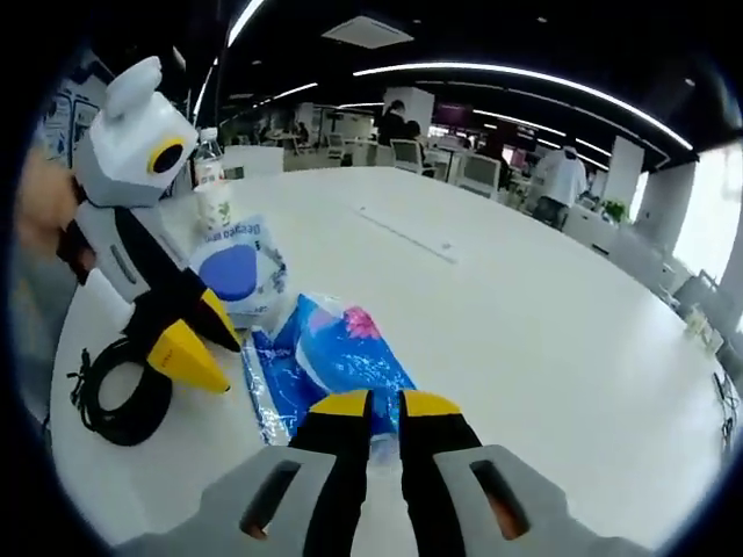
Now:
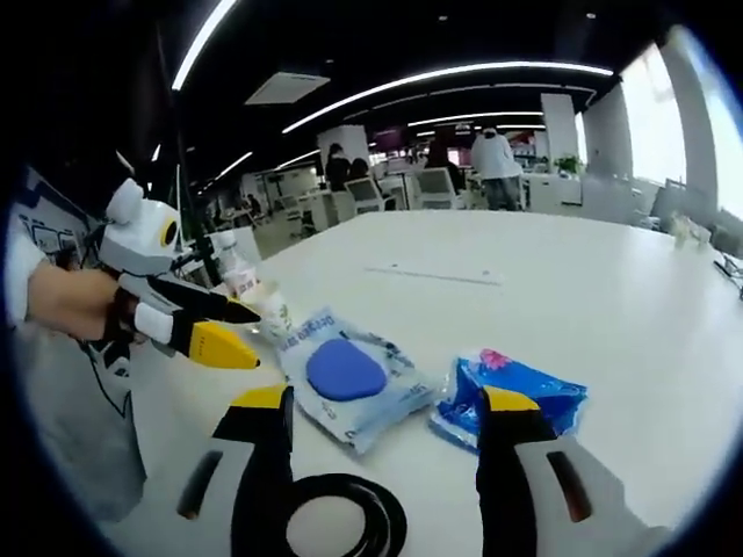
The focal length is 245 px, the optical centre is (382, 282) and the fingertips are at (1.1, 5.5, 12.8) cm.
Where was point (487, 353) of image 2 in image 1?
[356, 313]
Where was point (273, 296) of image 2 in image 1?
[220, 191]
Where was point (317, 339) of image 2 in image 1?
[236, 241]
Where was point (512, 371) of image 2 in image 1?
[369, 348]
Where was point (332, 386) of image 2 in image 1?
[209, 280]
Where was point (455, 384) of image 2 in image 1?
[284, 322]
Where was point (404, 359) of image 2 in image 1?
[280, 282]
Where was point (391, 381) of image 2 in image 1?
[252, 295]
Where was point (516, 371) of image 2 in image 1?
[373, 350]
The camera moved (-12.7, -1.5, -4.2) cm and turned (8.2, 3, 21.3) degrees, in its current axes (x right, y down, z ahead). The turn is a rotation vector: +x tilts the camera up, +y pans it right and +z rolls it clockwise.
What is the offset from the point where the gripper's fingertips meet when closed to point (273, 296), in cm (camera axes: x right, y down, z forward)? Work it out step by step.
Same point in image 1: (220, 191)
Lens distortion: too large to triangulate
Depth ≈ 31.7 cm
Right of the camera ≈ -15.3 cm
Down from the camera ≈ 2.0 cm
Offset = (right, down, depth) - fingertips = (-15.3, 2.0, 31.7) - (1.1, 5.5, 12.8) = (-16.4, -3.5, 18.9) cm
Between the fingers? no
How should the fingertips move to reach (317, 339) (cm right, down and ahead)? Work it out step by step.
Same point in image 1: (236, 241)
Lens distortion: too large to triangulate
Depth ≈ 32.3 cm
Right of the camera ≈ -9.0 cm
Down from the camera ≈ 7.9 cm
Offset = (right, down, depth) - fingertips = (-9.0, 7.9, 32.3) - (1.1, 5.5, 12.8) = (-10.1, 2.4, 19.5) cm
Between the fingers? no
